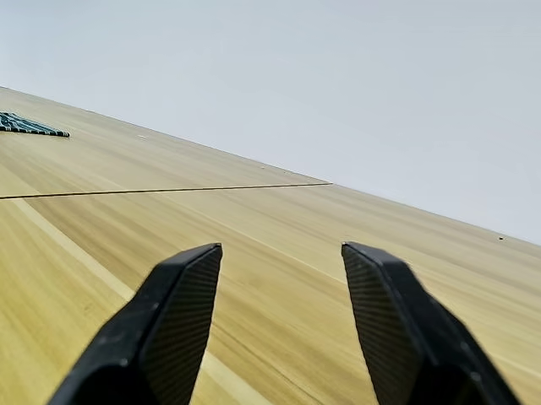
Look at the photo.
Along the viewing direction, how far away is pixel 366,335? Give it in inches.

3 inches

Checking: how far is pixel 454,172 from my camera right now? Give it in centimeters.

52 centimeters

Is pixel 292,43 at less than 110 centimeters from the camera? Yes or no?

yes

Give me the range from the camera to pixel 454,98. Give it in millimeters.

486 millimeters

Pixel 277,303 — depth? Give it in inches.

7 inches

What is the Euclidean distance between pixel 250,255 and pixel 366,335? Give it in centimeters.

17 centimeters

